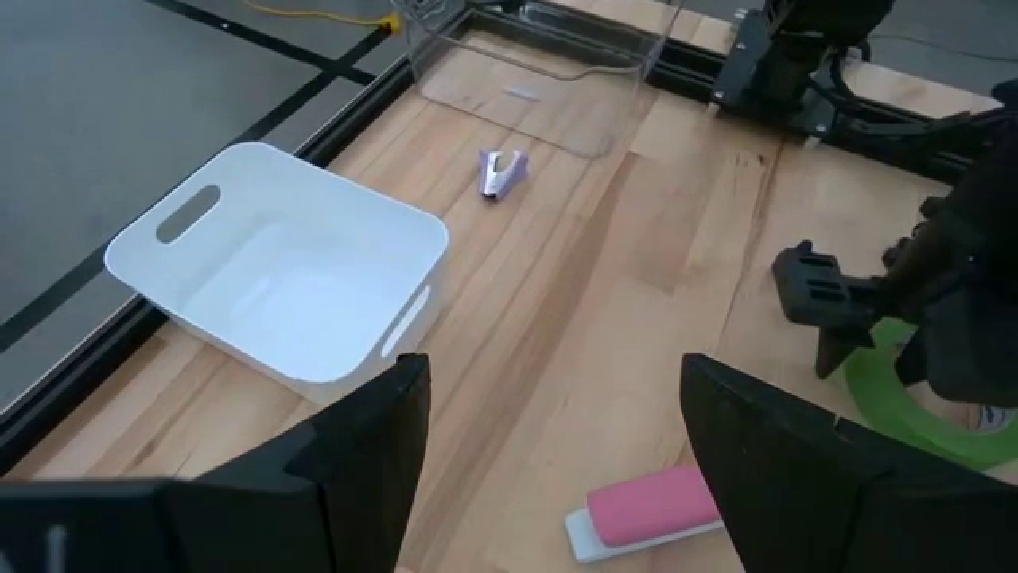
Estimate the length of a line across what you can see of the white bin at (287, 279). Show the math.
Actual size ≈ 14.2 cm
Opposite edges: (231, 352), (334, 174)
Size in pixels = √((334 - 231)² + (352 - 174)²) = 206 px
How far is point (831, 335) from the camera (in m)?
0.34
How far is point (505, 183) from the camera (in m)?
0.47
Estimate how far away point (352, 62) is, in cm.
201.0
